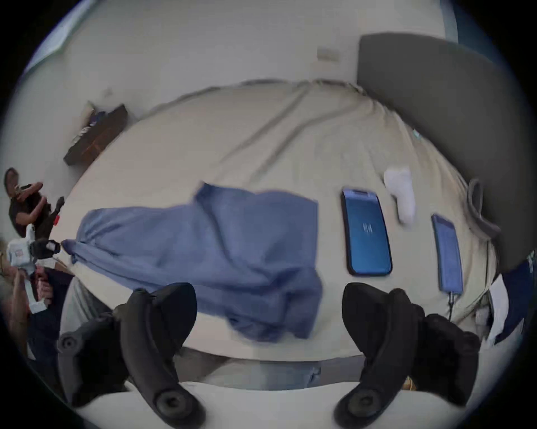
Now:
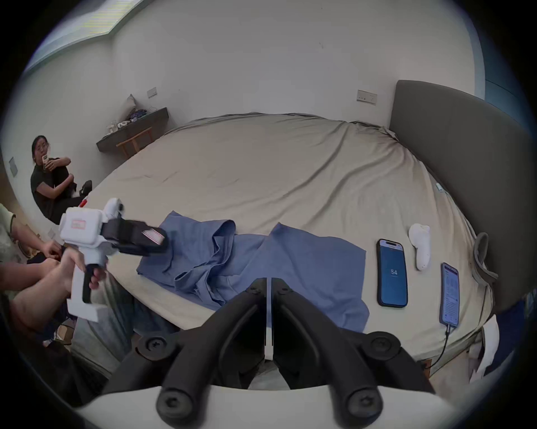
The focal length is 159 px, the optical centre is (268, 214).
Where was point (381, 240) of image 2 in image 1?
[345, 190]
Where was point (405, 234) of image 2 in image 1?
[379, 180]
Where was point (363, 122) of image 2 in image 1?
[327, 80]
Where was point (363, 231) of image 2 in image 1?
[321, 181]
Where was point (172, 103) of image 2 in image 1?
[128, 98]
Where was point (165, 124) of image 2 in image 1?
[125, 120]
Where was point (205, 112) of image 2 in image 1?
[161, 98]
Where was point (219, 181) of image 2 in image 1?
[162, 160]
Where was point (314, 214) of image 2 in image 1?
[257, 170]
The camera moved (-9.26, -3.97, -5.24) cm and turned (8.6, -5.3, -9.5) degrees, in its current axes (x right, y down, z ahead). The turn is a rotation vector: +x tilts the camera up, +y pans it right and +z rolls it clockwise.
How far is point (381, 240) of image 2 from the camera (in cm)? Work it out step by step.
Match in image 1: (345, 190)
Lens distortion: too large to triangulate
Depth by eye: about 29.7 cm
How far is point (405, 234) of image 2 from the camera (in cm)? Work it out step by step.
Match in image 1: (379, 180)
Lens distortion: too large to triangulate
Depth by eye: about 30.9 cm
